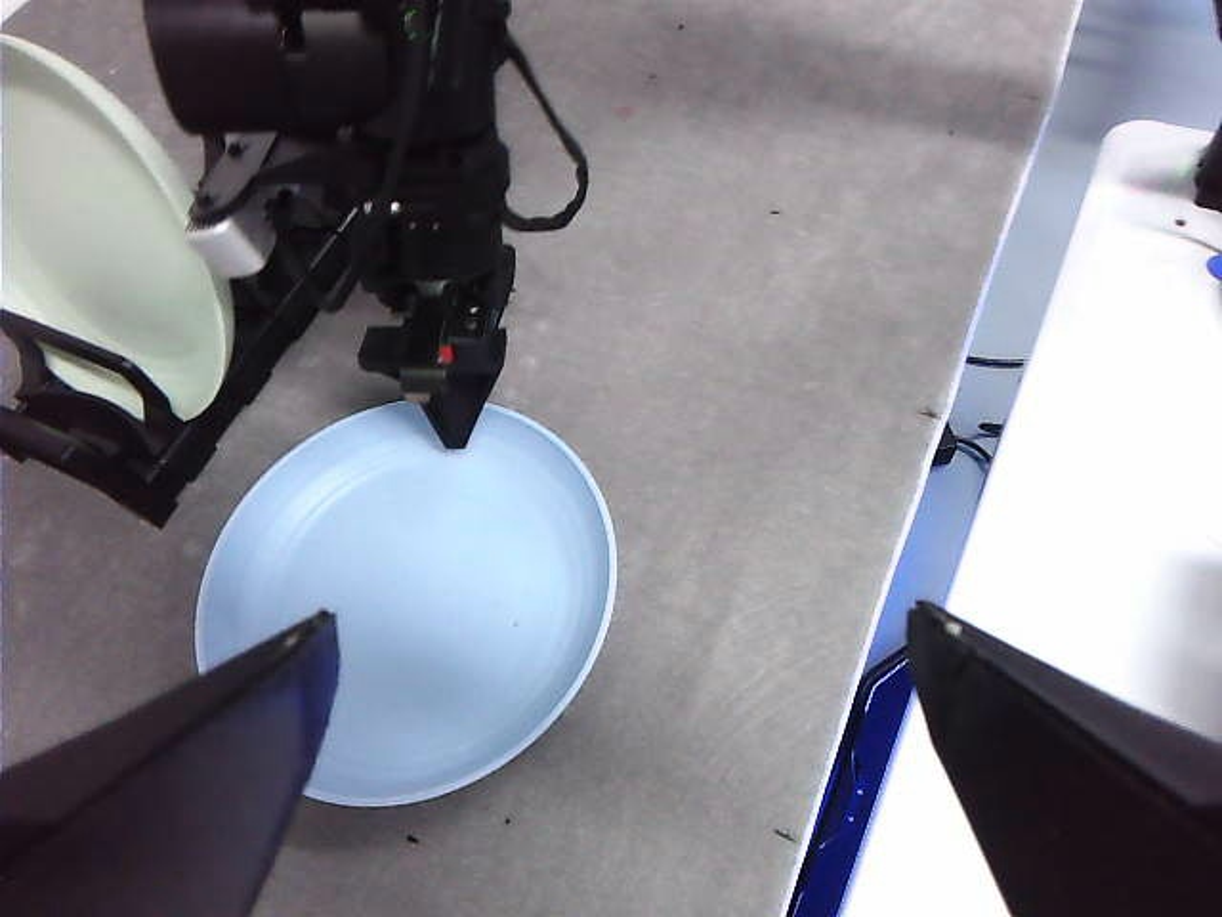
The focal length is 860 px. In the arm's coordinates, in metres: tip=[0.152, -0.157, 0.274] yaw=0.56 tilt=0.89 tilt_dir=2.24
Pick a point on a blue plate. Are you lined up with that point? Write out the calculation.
Blue plate: pixel (411, 604)
Where the gripper would land, going straight down: (714, 844)
Error right in the image: about -0.140 m
Error up in the image: about 0.109 m
Image right, in the arm's axes = (cos(yaw), sin(yaw)) = (cos(0.56), sin(0.56)) = (0.847, 0.531)
Image up, in the arm's axes = (-sin(yaw), cos(yaw)) = (-0.531, 0.847)
Move = error right * image right + error up * image up = -0.140 * (0.847, 0.531) + 0.109 * (-0.531, 0.847) = (-0.176, 0.018) m
Target = tip + move = (0.152, -0.157) + (-0.176, 0.018) = (-0.024, -0.139) m
Length of the move = sqrt((-0.176)^2 + 0.018^2) = 0.177 m
Lined up (within 0.02 m)? 0.177 >= 0.02, so no
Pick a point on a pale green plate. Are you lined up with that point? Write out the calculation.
Pale green plate: pixel (98, 228)
Where the gripper would land, going straight down: (714, 844)
Error right in the image: about -0.285 m
Error up in the image: about 0.278 m
Image right, in the arm's axes = (cos(yaw), sin(yaw)) = (cos(0.56), sin(0.56)) = (0.847, 0.531)
Image up, in the arm's axes = (-sin(yaw), cos(yaw)) = (-0.531, 0.847)
Move = error right * image right + error up * image up = -0.285 * (0.847, 0.531) + 0.278 * (-0.531, 0.847) = (-0.389, 0.084) m
Target = tip + move = (0.152, -0.157) + (-0.389, 0.084) = (-0.237, -0.073) m
Length of the move = sqrt((-0.389)^2 + 0.084^2) = 0.398 m
Lined up (within 0.02 m)? 0.398 >= 0.02, so no
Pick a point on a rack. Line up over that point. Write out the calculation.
Rack: pixel (117, 449)
Where the gripper would land, going straight down: (714, 844)
Error right in the image: about -0.304 m
Error up in the image: about 0.197 m
Image right, in the arm's axes = (cos(yaw), sin(yaw)) = (cos(0.56), sin(0.56)) = (0.847, 0.531)
Image up, in the arm's axes = (-sin(yaw), cos(yaw)) = (-0.531, 0.847)
Move = error right * image right + error up * image up = -0.304 * (0.847, 0.531) + 0.197 * (-0.531, 0.847) = (-0.362, 0.005) m
Target = tip + move = (0.152, -0.157) + (-0.362, 0.005) = (-0.210, -0.152) m
Length of the move = sqrt((-0.362)^2 + 0.005^2) = 0.362 m
Lined up before the move (within 0.02 m)? 0.362 >= 0.02, so no
